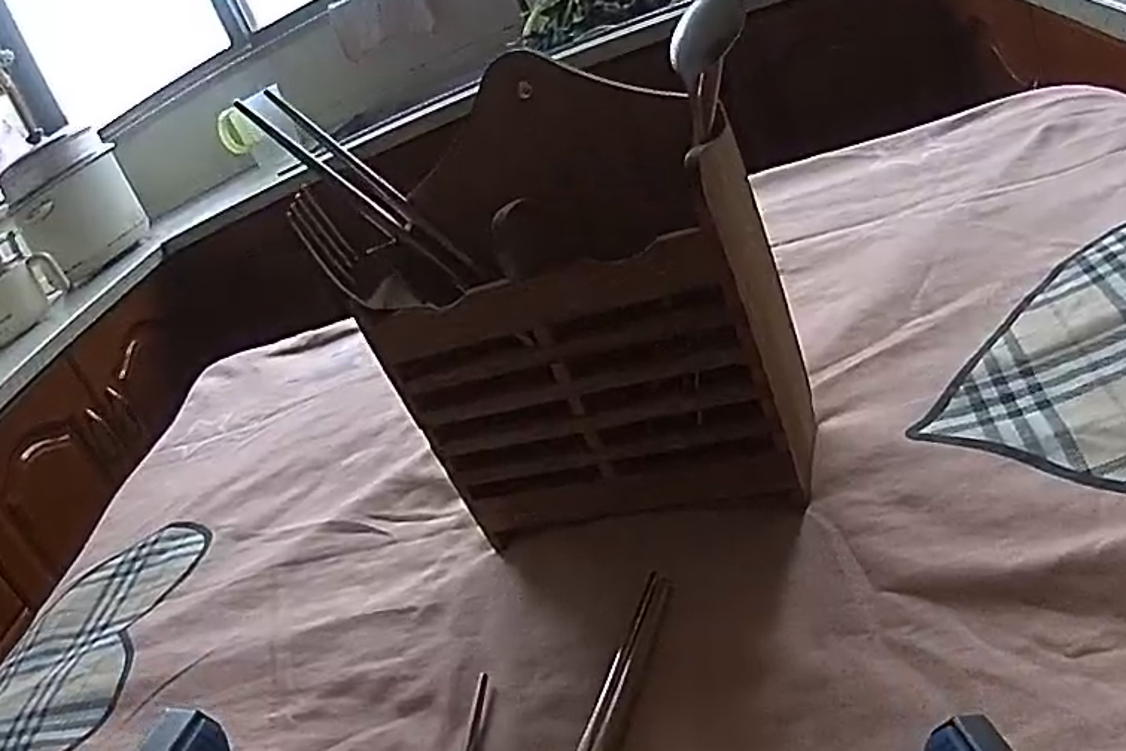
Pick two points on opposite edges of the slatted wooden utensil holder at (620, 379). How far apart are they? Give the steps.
Actual size: about 18.5 cm
Opposite edges: (541, 57), (605, 516)
Size in the image = sqrt((605 - 541)^2 + (516 - 57)^2) = 463 px
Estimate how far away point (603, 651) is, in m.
0.316
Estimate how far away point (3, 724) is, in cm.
43.4
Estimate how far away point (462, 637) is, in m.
0.357
